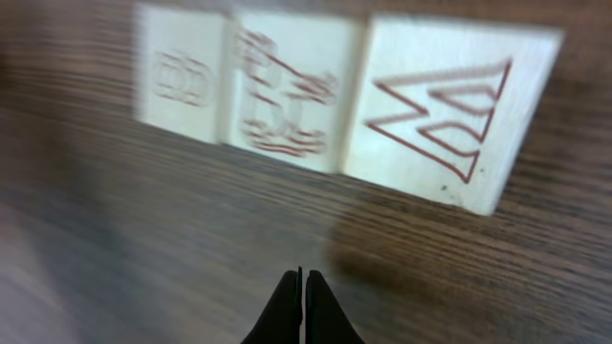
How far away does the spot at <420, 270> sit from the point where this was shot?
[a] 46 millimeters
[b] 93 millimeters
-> b
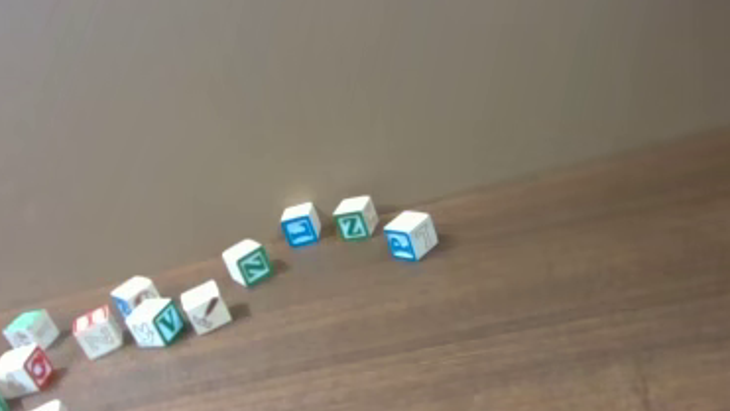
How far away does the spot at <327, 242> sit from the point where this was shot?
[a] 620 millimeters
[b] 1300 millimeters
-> a
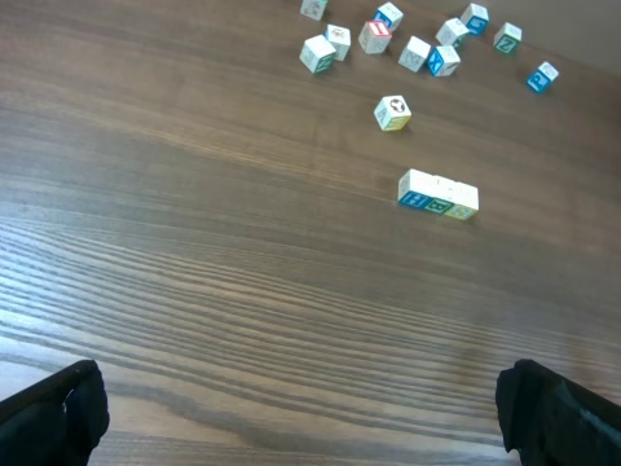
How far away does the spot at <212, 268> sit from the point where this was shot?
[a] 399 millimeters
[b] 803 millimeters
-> a
